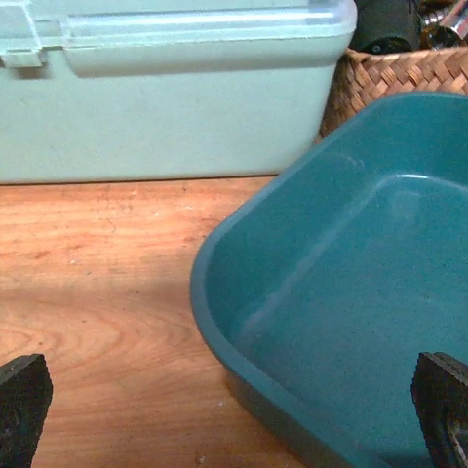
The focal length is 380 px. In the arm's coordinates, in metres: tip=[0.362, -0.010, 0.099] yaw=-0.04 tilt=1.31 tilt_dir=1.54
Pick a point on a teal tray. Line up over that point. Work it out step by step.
Teal tray: pixel (384, 251)
Going straight down, the gripper lands: below the image
Error right in the image ≈ 0.092 m
Error up in the image ≈ 0.123 m
Image right, in the arm's axes = (cos(yaw), sin(yaw)) = (cos(-0.04), sin(-0.04)) = (0.999, -0.040)
Image up, in the arm's axes = (-sin(yaw), cos(yaw)) = (0.040, 0.999)
Move = error right × image right + error up × image up = 0.092 × (0.999, -0.040) + 0.123 × (0.040, 0.999) = (0.097, 0.119) m
New position = tip + move = (0.362, -0.010) + (0.097, 0.119) = (0.459, 0.109) m
Length of the move = √(0.097² + 0.119²) = 0.154 m
Lined up before moving (within 0.02 m)? 0.154 ≥ 0.02, so no
